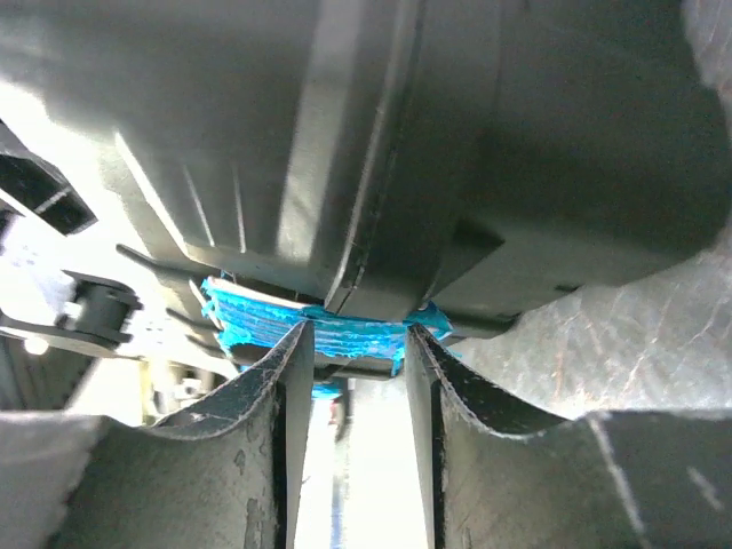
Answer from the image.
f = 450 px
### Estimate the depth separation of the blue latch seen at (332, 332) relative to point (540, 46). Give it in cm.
Estimated 4.0 centimeters.

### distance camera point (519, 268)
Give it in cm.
15.7 centimeters, roughly.

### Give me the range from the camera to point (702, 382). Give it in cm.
I'd estimate 13.1 centimeters.

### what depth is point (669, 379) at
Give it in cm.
Its depth is about 14.2 centimeters.

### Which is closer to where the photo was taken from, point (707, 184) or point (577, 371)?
point (707, 184)

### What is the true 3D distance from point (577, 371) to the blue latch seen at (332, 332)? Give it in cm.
10.6 centimeters

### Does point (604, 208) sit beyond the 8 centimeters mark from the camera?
yes

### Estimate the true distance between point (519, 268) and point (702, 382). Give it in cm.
Around 6.2 centimeters, point to point.

